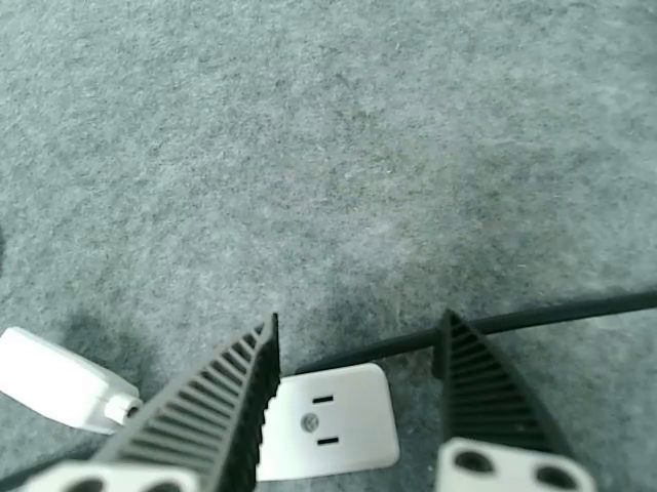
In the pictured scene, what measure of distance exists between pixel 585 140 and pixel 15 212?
0.27 m

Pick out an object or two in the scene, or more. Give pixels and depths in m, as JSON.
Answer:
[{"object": "white block", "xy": [56, 378], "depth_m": 0.164}]

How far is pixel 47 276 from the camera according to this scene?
0.22 meters

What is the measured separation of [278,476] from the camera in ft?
0.46

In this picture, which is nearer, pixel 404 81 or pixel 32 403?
pixel 32 403

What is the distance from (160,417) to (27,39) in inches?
12.80

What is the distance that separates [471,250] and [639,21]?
5.21 inches

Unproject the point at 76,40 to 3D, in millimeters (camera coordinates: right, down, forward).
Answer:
(-158, -131, 294)

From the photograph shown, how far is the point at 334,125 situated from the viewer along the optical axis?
0.22 m

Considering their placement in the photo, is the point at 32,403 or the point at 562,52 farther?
the point at 562,52

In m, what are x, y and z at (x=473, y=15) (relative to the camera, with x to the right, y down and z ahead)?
(0.071, -0.112, 0.225)

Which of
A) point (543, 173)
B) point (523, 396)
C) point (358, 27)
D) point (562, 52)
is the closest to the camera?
point (523, 396)

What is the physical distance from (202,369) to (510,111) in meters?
0.17

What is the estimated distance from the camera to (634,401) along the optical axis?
14.4cm

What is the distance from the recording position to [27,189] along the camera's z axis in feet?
0.82

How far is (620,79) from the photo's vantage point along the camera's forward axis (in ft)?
0.63

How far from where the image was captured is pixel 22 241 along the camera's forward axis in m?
0.23

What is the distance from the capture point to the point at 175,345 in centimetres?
18.9
